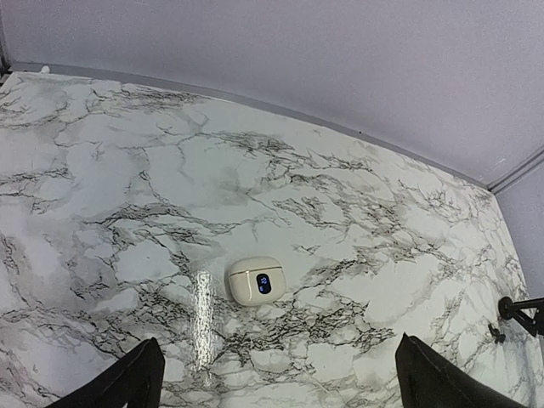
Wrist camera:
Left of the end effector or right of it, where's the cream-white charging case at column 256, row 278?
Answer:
In the photo, the cream-white charging case at column 256, row 278 is found to the left of the gripper.
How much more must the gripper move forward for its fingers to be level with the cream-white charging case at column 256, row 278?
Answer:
The approach-axis offset between the TCP and the cream-white charging case at column 256, row 278 is 14.0cm.
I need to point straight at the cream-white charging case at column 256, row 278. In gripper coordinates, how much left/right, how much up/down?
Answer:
To line the gripper up with the cream-white charging case at column 256, row 278 in its own frame, it should move 2.0cm left and 7.3cm down.
